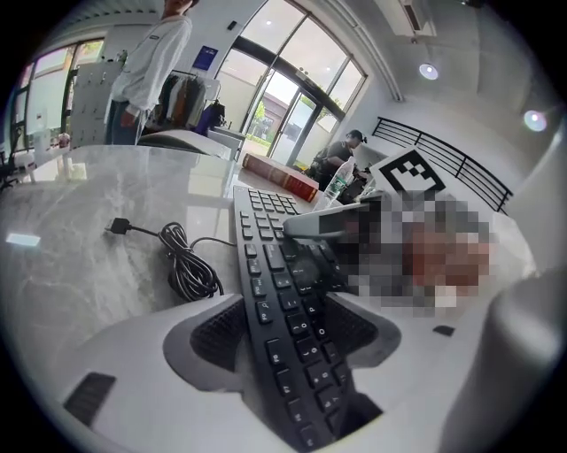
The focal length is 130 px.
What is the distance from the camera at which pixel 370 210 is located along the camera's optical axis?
0.116 metres

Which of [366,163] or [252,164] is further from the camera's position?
[366,163]

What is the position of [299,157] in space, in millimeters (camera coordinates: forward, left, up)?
(3709, -432, 2090)

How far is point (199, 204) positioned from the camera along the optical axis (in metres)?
0.187

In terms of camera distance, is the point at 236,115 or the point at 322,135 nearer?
the point at 236,115

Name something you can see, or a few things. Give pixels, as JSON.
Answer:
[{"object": "coiled cable", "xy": [190, 266]}]

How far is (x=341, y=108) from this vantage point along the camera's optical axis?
121.30 inches

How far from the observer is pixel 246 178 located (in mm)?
377

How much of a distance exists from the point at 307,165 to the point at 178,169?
429.0 centimetres

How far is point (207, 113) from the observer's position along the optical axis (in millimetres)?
1604

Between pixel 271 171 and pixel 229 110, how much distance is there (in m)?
3.066

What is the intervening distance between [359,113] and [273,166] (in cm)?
484.7

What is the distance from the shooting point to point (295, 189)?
443 millimetres

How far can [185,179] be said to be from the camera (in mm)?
225

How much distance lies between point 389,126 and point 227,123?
16.249 feet

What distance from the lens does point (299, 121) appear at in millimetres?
2978

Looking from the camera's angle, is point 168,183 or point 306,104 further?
point 306,104

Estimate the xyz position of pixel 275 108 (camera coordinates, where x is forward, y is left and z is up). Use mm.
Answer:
(2552, 244, 2850)
